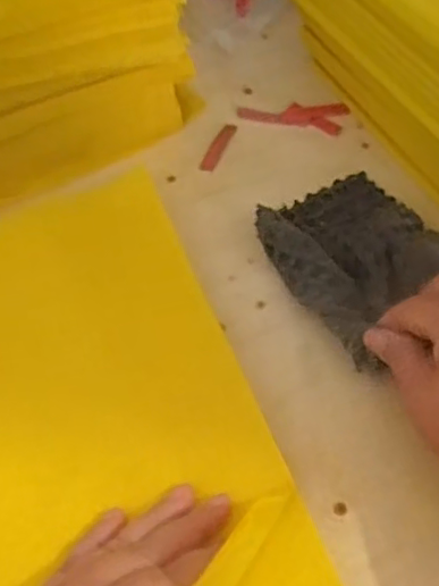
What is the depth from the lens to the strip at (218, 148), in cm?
51.3
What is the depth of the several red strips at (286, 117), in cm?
52.5
